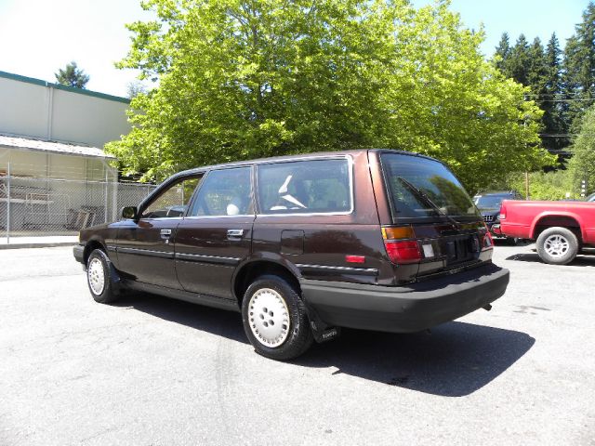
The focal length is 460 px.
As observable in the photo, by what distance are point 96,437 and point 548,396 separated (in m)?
2.99

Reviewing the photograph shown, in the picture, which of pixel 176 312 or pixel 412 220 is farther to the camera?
pixel 176 312

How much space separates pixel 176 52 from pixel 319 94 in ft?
16.1

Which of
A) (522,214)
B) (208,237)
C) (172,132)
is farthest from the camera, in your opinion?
(172,132)

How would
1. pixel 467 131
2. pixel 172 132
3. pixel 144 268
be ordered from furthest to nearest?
pixel 467 131 → pixel 172 132 → pixel 144 268

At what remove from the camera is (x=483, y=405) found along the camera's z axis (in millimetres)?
3074

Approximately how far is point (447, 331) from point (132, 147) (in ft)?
47.6

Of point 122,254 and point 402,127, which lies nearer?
point 122,254

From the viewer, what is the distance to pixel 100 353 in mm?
4117

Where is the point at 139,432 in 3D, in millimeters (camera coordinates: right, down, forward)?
(-941, 1252, 2742)

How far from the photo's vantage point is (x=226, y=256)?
428 cm

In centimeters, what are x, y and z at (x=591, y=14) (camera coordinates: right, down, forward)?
(4541, -3221, 7088)

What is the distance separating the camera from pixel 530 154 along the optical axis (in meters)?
28.2

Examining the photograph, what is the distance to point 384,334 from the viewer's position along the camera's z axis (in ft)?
15.8

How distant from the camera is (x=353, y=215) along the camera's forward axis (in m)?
3.56

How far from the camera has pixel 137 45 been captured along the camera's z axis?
16.6 m

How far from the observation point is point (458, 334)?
471 centimetres

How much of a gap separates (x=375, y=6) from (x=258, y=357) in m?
22.9

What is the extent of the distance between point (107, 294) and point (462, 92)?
22582mm

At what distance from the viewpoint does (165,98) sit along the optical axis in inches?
591

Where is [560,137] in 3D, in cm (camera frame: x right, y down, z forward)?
(3896, -1262, 6812)

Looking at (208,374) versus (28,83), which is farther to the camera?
(28,83)

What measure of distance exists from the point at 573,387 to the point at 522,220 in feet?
25.5
